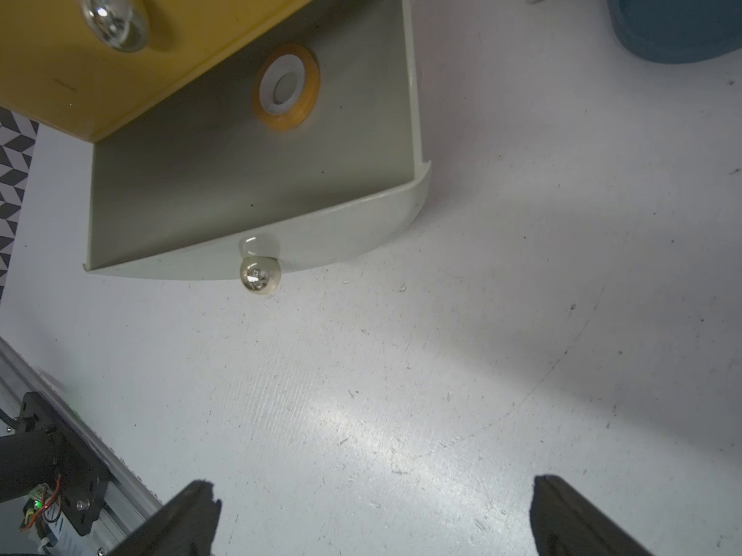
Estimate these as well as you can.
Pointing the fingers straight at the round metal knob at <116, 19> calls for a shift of 3.5 inches left and 4.8 inches up.
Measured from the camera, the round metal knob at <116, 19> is 4.7 inches away.
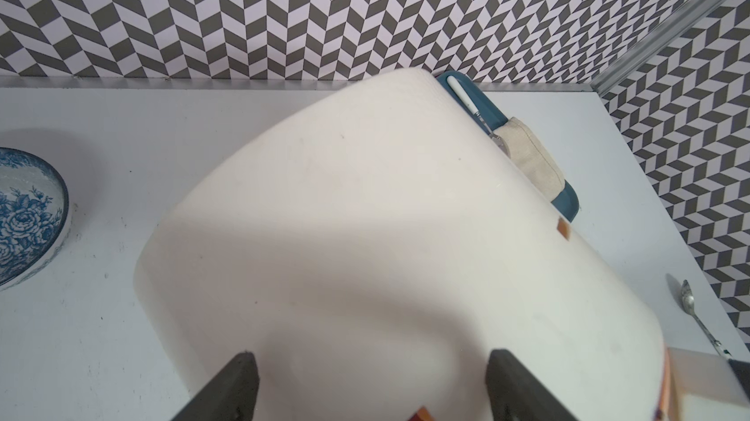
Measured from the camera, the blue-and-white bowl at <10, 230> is 10.6 inches away.
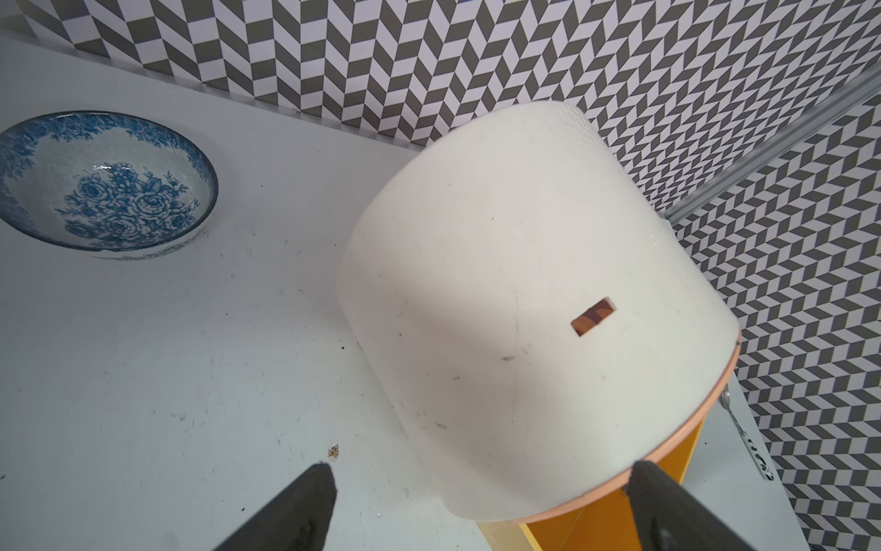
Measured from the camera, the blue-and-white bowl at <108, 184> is 10.3 inches away.
